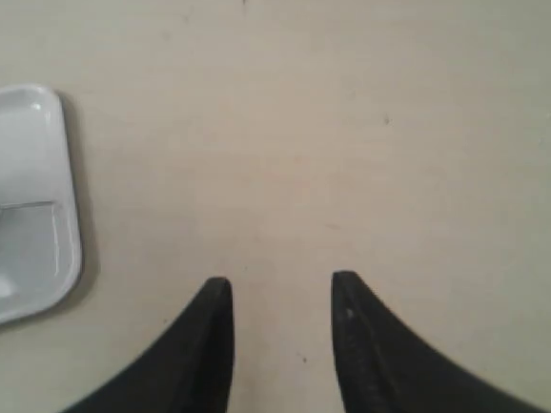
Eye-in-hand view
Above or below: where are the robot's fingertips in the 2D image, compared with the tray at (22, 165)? The robot's fingertips appear below the tray at (22, 165) in the 2D image.
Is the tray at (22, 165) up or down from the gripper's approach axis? Move down.
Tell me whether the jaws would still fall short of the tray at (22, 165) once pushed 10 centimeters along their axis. Yes
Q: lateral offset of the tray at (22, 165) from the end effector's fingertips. Around 0.189 meters left.
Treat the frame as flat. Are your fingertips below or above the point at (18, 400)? In the frame, the fingertips are above the point at (18, 400).
